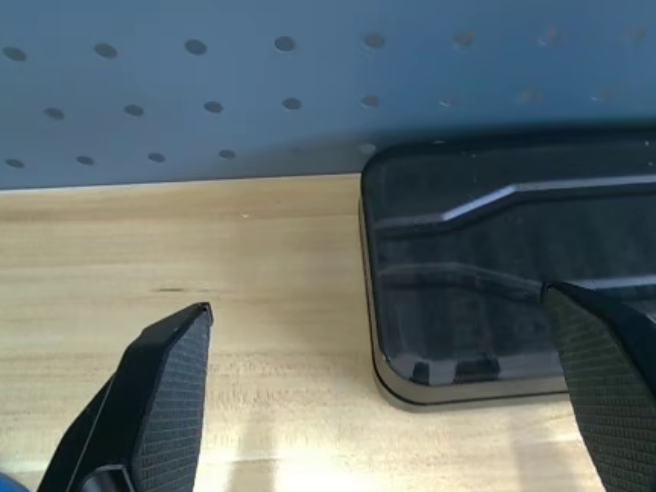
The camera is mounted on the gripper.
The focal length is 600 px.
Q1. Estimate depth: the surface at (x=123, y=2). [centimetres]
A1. 20.5 cm

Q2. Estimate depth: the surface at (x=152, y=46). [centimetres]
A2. 22.2 cm

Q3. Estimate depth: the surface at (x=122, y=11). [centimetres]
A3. 20.8 cm

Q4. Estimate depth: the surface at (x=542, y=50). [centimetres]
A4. 23.0 cm

